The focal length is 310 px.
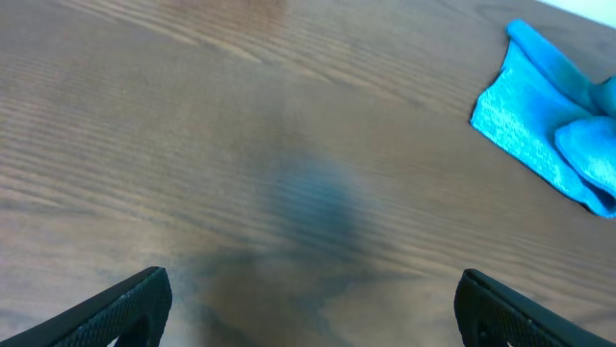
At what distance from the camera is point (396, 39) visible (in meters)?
0.384

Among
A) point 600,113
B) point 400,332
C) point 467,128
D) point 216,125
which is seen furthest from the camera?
point 600,113

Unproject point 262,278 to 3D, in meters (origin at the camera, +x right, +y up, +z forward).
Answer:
(-0.033, -0.072, 0.215)

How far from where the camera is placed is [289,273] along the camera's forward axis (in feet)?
0.727

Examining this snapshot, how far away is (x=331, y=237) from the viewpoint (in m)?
0.242

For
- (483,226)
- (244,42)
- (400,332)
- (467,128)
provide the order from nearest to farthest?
(400,332)
(483,226)
(244,42)
(467,128)

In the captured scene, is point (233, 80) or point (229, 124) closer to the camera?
point (229, 124)

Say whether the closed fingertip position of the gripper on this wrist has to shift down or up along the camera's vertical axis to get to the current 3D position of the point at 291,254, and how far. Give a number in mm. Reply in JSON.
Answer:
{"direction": "down", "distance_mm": 25}

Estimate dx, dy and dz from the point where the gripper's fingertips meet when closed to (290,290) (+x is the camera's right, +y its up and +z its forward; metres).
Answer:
(-0.013, -0.047, 0.121)

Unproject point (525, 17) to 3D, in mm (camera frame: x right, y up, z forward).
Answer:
(347, 252, 500)

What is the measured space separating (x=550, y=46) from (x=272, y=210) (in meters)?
0.480

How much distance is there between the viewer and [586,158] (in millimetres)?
339

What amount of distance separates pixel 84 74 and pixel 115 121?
54 mm

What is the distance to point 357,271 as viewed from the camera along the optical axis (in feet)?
0.769

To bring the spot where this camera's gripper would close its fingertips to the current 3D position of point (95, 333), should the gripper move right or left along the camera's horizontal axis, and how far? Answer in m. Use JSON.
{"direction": "left", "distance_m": 0.044}

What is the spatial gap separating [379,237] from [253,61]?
20.5cm

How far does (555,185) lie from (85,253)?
427mm

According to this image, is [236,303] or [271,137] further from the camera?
[271,137]

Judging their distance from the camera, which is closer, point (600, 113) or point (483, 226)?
point (483, 226)

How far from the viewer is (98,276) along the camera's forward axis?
19.1cm

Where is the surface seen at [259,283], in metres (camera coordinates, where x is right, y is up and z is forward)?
(-0.035, -0.075, 0.213)

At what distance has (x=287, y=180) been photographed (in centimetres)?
25.5

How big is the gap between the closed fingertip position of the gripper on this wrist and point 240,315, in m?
0.129

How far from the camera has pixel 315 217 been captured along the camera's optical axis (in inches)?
9.70

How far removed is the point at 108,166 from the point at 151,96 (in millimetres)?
70

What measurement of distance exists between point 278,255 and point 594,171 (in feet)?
1.151

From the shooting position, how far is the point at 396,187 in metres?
0.279
